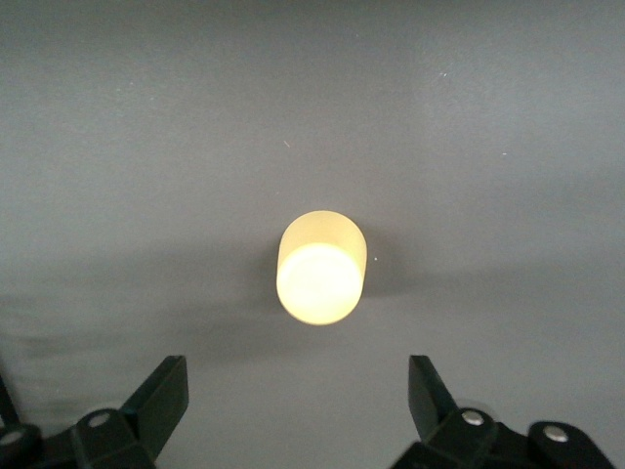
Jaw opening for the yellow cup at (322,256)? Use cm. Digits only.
6.0
